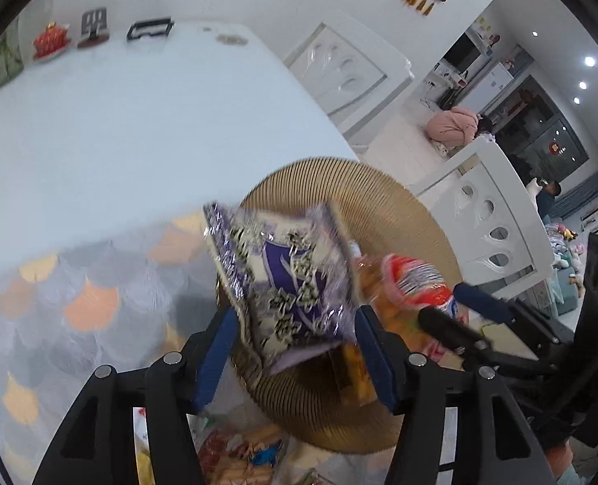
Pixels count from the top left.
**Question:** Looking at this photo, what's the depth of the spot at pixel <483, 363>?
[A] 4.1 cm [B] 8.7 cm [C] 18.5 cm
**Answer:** [B] 8.7 cm

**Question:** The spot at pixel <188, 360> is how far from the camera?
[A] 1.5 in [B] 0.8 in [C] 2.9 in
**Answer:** [C] 2.9 in

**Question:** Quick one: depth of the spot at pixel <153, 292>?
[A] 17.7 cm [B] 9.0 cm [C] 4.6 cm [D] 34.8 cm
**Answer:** [A] 17.7 cm

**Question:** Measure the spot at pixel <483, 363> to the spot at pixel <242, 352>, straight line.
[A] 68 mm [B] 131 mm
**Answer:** [B] 131 mm

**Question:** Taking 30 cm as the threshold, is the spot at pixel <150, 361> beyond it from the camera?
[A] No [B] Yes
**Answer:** [A] No

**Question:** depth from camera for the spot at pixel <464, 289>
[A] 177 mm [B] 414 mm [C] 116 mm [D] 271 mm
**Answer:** [A] 177 mm

